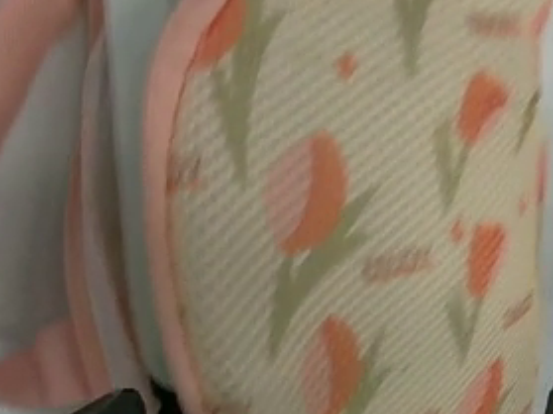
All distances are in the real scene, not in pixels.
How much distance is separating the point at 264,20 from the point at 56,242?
0.269 feet

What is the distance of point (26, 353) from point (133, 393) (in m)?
0.077

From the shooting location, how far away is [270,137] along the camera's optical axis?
185 millimetres

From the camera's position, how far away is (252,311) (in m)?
0.182

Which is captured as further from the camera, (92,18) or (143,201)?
(92,18)

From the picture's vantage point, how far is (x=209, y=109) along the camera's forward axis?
0.590 feet

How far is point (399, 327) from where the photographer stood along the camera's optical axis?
0.676 ft

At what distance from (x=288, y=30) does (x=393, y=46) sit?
1.14 inches

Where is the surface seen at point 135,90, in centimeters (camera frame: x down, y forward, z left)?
(-2.7, 19.2, 3.2)

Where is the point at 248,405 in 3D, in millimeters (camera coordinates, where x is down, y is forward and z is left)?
(48, 186, 6)

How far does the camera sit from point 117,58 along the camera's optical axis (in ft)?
0.632

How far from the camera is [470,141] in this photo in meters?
0.212

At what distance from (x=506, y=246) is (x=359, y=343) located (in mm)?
60

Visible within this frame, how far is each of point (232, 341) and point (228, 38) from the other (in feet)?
0.227

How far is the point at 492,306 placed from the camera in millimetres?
227

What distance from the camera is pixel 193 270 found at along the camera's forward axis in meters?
0.177

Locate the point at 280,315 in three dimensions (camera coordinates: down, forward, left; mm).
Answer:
(26, 185, -1)

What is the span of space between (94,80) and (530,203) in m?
0.132

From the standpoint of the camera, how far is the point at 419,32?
20.1 centimetres

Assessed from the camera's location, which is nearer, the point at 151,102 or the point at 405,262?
the point at 151,102

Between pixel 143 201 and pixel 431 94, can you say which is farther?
pixel 431 94
